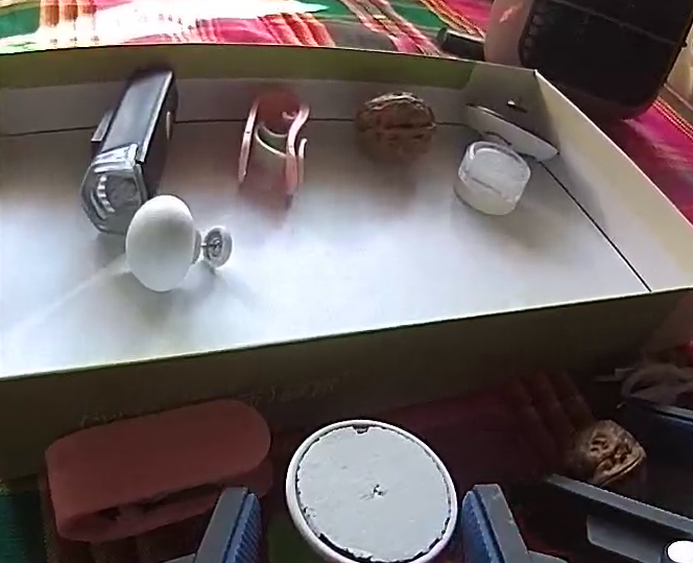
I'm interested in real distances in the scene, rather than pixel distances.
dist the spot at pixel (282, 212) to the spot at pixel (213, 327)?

2.3 inches

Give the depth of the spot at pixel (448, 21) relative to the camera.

17.0 inches

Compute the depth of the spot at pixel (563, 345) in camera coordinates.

7.1 inches

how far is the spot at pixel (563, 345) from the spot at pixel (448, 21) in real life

12.8 inches

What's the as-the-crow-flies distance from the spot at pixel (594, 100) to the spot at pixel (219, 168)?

9.5 inches

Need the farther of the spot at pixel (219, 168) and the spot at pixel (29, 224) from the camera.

the spot at pixel (219, 168)

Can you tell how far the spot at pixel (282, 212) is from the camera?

8.6 inches

